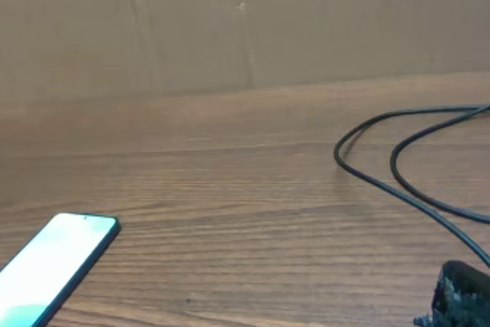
gripper-frame offset to the phone near 24,295: Left 140 millimetres, down 210 millimetres and forward 199 millimetres
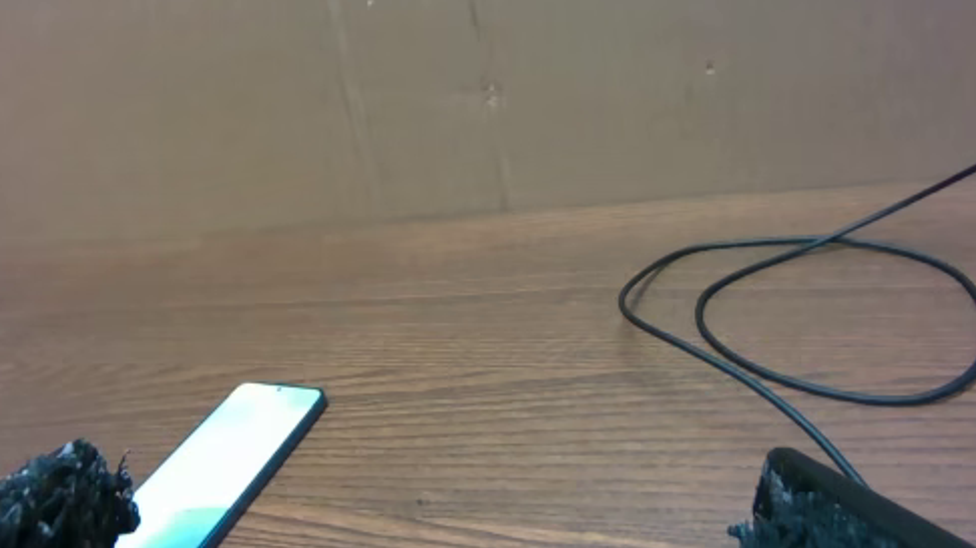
gripper-frame offset to the phone near 209,480: Left 135 millimetres, down 209 millimetres and forward 209 millimetres
